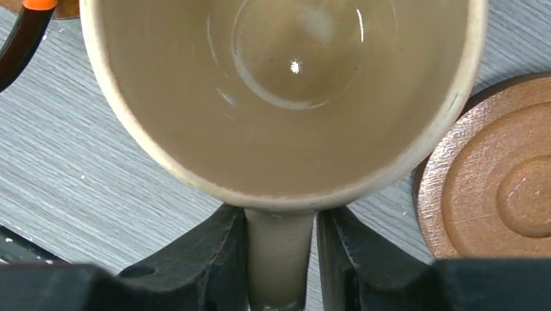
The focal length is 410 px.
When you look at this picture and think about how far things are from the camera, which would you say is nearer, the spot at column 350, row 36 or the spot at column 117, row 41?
the spot at column 117, row 41
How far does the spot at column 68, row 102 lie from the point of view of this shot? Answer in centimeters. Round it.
about 21 cm
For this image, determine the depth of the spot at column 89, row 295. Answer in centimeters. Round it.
about 4 cm
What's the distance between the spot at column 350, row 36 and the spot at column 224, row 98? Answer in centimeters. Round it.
about 5 cm
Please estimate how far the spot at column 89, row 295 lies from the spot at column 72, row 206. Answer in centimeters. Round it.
about 21 cm
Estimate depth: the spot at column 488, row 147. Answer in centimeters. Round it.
about 17 cm
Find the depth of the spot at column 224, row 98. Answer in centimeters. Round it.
about 14 cm
